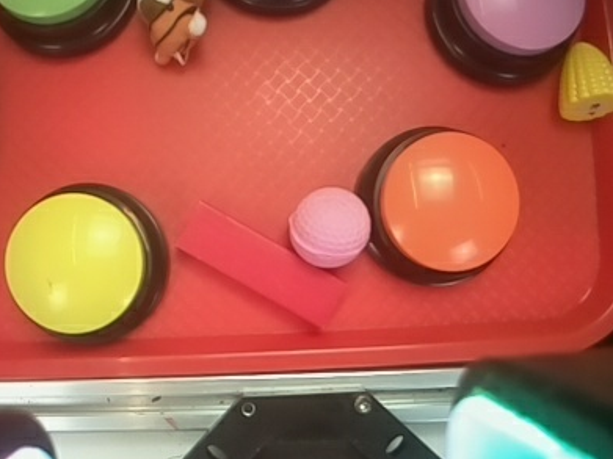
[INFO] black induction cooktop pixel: no black induction cooktop in this image
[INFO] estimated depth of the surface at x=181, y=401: 27.3 cm
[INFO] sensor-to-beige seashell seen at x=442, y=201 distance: no beige seashell in this image
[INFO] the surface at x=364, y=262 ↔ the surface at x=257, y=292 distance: 6.3 cm
